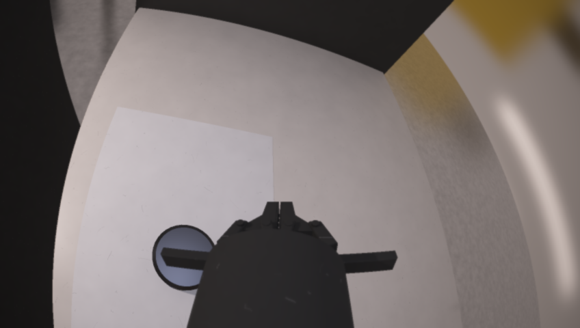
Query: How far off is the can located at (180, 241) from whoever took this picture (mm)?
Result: 222 millimetres
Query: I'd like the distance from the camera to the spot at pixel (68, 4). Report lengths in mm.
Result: 1142 millimetres
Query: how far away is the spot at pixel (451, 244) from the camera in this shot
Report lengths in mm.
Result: 1634 millimetres
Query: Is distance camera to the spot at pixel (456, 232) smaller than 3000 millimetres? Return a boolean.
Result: True
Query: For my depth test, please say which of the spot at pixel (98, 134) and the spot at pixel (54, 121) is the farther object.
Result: The spot at pixel (54, 121)
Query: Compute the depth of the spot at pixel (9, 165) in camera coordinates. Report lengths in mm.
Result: 371 millimetres
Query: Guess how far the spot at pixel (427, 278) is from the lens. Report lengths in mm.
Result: 496 millimetres
